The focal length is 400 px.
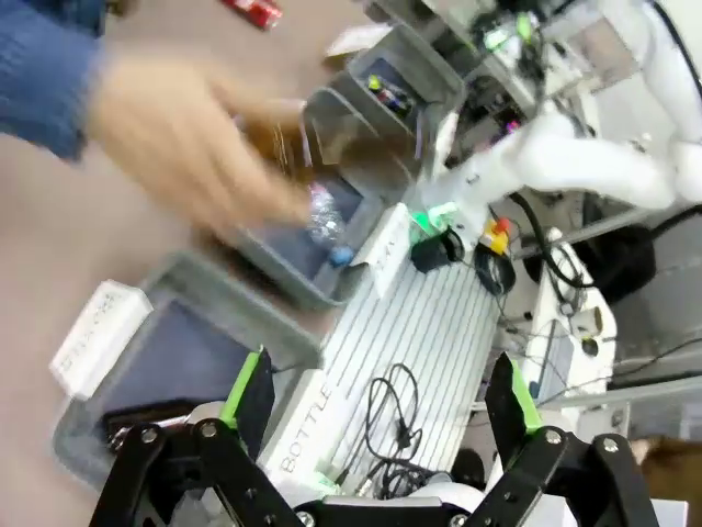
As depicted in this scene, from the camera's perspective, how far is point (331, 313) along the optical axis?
60.8cm

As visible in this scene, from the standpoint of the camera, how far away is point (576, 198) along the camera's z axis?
297.3 centimetres

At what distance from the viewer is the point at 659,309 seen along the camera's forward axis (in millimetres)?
2729

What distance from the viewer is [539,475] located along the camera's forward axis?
8.1cm

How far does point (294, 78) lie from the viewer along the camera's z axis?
67.3 cm

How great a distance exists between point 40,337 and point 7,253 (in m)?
0.115

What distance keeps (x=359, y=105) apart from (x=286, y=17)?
0.928 ft

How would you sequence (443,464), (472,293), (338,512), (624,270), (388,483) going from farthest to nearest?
(624,270), (472,293), (443,464), (388,483), (338,512)

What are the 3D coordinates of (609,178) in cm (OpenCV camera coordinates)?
(50.2, -17.7, 64.9)

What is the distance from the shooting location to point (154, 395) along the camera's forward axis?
0.430 metres

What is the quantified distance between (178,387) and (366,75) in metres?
0.689

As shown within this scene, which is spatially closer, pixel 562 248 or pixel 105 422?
pixel 105 422

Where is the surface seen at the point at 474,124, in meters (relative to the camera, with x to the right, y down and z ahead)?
(0.668, -0.787, 2.000)

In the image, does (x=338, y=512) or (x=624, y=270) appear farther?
(x=624, y=270)

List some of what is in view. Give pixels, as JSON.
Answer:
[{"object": "red can", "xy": [253, 10]}]

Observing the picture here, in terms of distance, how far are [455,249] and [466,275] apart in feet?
0.505

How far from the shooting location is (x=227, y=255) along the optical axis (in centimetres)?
53.5

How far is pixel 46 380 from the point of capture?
1.178 ft
